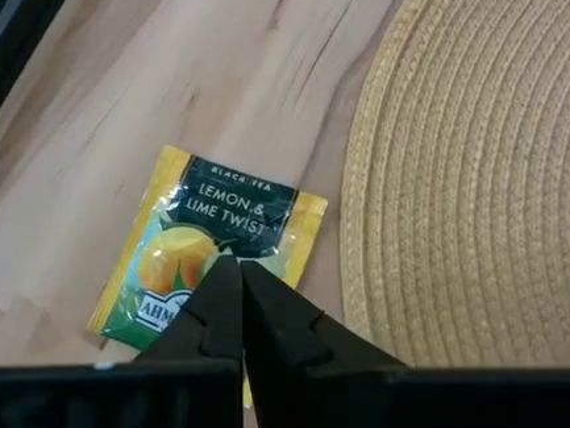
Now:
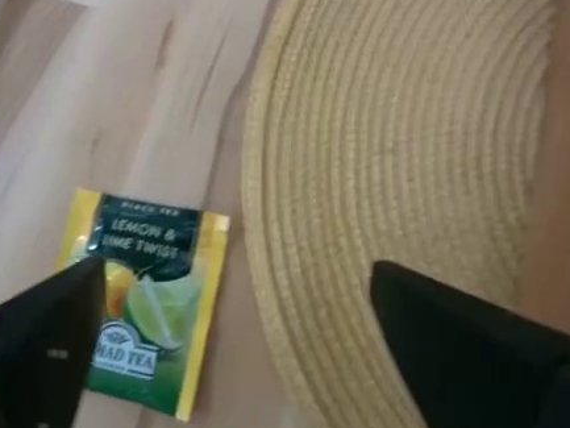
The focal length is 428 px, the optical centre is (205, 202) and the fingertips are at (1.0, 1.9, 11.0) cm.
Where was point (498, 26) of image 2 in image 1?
out of view
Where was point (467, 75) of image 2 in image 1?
out of view
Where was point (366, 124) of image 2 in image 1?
[502, 122]
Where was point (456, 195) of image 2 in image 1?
out of view
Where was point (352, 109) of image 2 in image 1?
[487, 103]
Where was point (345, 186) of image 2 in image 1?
[465, 187]
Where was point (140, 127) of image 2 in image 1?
[241, 90]
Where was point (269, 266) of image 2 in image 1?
[363, 261]
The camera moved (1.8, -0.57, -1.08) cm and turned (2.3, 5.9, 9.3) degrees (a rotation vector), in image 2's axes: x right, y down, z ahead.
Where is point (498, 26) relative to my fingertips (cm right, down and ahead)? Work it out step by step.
Same point in image 1: out of view, so can't triangulate
Depth by eye: about 16.9 cm
Right of the camera = (x - centre x) * depth / focal length = (498 - 205) * 16.9 / 428 = 11.6 cm
Down from the camera = (y - centre y) * depth / focal length = (26 - 202) * 16.9 / 428 = -6.9 cm
Offset = (right, down, depth) - fingertips = (11.6, -6.9, 16.9) - (1.0, 1.9, 11.0) = (10.6, -8.8, 5.9) cm
Would closing now pinch that exact spot? no
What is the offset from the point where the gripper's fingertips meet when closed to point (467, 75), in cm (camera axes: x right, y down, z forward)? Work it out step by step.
Same point in image 1: out of view, so can't triangulate
Depth by eye: about 16.7 cm
Right of the camera: about 10.4 cm
Down from the camera: about -5.0 cm
Offset = (right, down, depth) - fingertips = (10.4, -5.0, 16.7) - (1.0, 1.9, 11.0) = (9.4, -6.9, 5.7) cm
Would closing now pinch that exact spot? no
